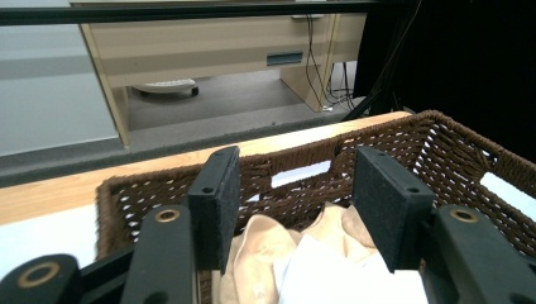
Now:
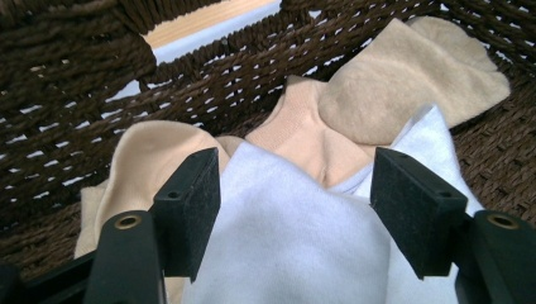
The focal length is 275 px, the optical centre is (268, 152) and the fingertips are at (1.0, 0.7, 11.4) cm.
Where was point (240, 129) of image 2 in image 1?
[296, 227]
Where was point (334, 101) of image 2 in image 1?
[351, 220]
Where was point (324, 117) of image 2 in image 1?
[345, 227]
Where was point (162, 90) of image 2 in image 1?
[268, 200]
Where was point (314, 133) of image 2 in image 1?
[339, 236]
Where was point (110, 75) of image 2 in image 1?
[252, 190]
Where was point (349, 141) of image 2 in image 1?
[358, 243]
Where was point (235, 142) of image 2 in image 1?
[296, 234]
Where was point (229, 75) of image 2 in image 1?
[298, 197]
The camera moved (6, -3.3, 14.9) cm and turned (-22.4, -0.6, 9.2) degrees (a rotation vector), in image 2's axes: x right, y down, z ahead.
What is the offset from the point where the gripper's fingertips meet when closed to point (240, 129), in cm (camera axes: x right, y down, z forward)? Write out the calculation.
Same point in image 1: (296, 227)
Lens distortion: small
Without the rotation = (296, 227) rotated by (22.4, 0.6, -9.2) degrees = (301, 112)
Parallax in x = 301 − 240 = 61 px
Pixels from centre = 301 − 268 = 33 px
Depth = (focal length × move right − pixels from centre × move ahead) / parallax = (275 × 6 − 33 × 14.9) / 61 = (1650 − 491.7) / 61 = 1158.3 / 61 = 19.0 cm
Right of the camera = (x − centre x) × depth / focal length = (240 − 268) × 19.0 / 275 = -1.9 cm
Down from the camera = (y − centre y) × depth / focal length = (129 − 152) × 19.0 / 275 = -1.6 cm
Offset = (right, down, depth) − fingertips = (-1.9, -1.6, 19.0) − (1.0, 0.7, 11.4) = (-2.9, -2.3, 7.6) cm
Between the fingers? no
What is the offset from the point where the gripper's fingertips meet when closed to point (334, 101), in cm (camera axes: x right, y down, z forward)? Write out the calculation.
Same point in image 1: (351, 220)
Lens distortion: small
Without the rotation = (351, 220) rotated by (22.4, 0.6, -9.2) degrees = (354, 97)
Parallax in x = 354 − 334 = 20 px
Pixels from centre = 354 − 268 = 86 px
Depth = (focal length × move right − pixels from centre × move ahead) / parallax = (275 × 6 − 86 × 14.9) / 20 = (1650 − 1281.4) / 20 = 368.6 / 20 = 18.4 cm
Right of the camera = (x − centre x) × depth / focal length = (334 − 268) × 18.4 / 275 = 4.4 cm
Down from the camera = (y − centre y) × depth / focal length = (101 − 152) × 18.4 / 275 = -3.4 cm
Offset = (right, down, depth) − fingertips = (4.4, -3.4, 18.4) − (1.0, 0.7, 11.4) = (3.4, -4.1, 7.0) cm
Between the fingers? no
